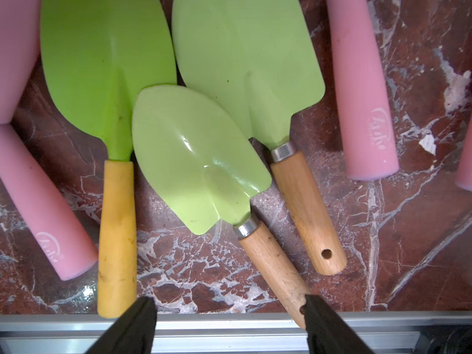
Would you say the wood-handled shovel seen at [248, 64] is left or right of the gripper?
right
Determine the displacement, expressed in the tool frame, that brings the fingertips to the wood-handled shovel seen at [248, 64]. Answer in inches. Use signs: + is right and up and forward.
[0.5, 3.6, 3.3]
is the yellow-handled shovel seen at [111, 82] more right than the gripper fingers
nope
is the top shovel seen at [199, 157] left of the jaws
yep
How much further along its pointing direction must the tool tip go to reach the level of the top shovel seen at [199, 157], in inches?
3.0
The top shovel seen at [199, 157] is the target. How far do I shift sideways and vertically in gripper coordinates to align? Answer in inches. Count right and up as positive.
[-0.8, 1.6]
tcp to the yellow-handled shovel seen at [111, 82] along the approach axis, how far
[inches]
3.2
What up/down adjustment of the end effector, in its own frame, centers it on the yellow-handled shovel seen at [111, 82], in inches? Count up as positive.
3.3
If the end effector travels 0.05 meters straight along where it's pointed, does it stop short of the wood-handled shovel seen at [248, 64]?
yep
